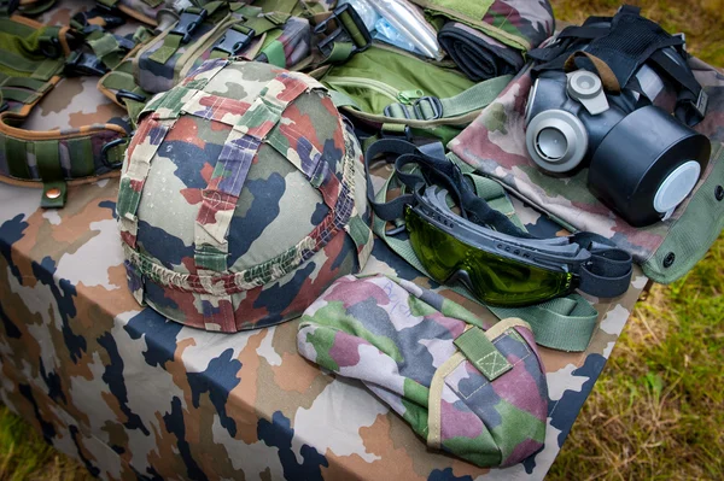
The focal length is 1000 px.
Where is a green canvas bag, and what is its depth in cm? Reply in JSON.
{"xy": [407, 93], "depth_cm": 120.4}
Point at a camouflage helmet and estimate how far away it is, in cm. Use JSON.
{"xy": [241, 197], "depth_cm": 95.9}
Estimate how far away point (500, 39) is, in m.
1.23
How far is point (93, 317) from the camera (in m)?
1.08
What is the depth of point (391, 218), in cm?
111.5
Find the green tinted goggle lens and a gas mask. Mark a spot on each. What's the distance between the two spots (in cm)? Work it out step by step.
Green tinted goggle lens: pixel (483, 268), depth ~ 103.7 cm
Gas mask: pixel (614, 145), depth ~ 105.3 cm
Offset in the image plane ~ 19.0 cm
Depth offset = 105.3 - 103.7 = 1.6 cm
Total distance = sqrt(offset in the image plane**2 + depth offset**2) = sqrt(19.0**2 + 1.6**2) = 19.1 cm
